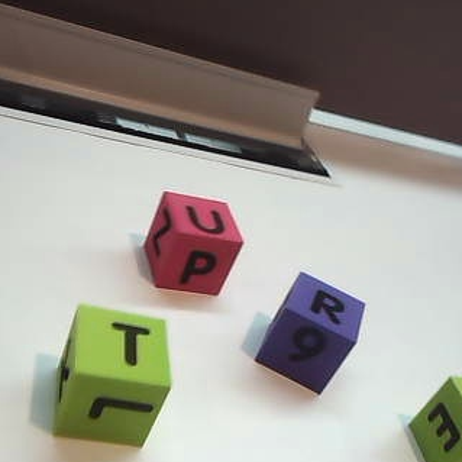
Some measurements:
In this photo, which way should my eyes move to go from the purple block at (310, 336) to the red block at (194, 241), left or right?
Left.
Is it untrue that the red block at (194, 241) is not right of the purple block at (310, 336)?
No.
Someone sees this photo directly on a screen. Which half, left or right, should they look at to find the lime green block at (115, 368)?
Left.
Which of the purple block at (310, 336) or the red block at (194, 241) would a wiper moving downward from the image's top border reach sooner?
The red block.
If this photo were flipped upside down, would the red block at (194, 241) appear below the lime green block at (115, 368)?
Yes.
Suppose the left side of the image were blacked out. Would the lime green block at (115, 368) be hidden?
Yes.
